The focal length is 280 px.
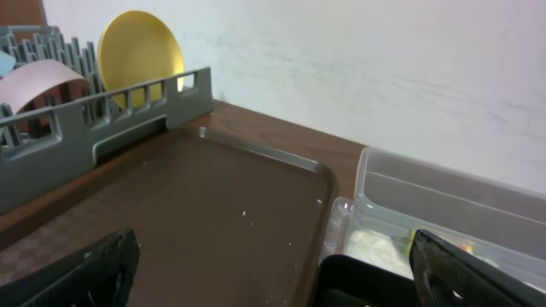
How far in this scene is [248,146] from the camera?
50.7 centimetres

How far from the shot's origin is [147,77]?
19.79 inches

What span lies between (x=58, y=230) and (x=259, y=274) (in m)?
0.221

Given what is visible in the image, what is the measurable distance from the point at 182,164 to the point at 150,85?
0.506ft

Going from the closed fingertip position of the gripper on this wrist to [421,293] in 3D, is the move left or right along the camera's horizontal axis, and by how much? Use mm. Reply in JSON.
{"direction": "right", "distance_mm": 47}

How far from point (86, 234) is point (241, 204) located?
0.179 meters

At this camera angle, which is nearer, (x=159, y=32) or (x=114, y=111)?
(x=114, y=111)

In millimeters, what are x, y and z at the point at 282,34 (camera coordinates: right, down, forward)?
(26, -251, 588)

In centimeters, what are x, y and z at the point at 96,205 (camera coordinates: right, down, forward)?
(-21.1, 6.4, 33.4)

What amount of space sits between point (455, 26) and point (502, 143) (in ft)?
0.756

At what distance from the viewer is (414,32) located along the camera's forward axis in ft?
1.614

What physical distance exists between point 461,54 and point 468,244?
336 mm

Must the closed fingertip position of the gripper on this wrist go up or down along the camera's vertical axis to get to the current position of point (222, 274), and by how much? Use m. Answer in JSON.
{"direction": "down", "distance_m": 0.089}

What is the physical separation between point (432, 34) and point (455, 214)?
1.047 ft

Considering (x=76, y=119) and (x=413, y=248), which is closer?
(x=413, y=248)

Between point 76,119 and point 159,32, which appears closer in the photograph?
point 76,119

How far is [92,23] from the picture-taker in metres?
0.794

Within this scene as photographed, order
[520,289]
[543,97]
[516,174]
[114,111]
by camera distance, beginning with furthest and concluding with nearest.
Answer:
[516,174] > [543,97] > [114,111] > [520,289]

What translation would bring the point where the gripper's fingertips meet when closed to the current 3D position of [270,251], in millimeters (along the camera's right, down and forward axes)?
(0, 78, 218)

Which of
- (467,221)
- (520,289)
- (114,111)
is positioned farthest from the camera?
(114,111)

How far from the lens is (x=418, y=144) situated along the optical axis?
0.565 m

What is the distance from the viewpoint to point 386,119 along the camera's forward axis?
571 millimetres

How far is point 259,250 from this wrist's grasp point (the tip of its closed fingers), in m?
0.231

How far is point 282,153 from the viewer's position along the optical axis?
492mm

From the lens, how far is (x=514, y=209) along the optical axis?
1.076ft

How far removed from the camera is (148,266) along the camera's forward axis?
27.4 centimetres

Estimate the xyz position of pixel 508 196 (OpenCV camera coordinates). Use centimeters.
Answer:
(28.3, 5.3, 32.6)
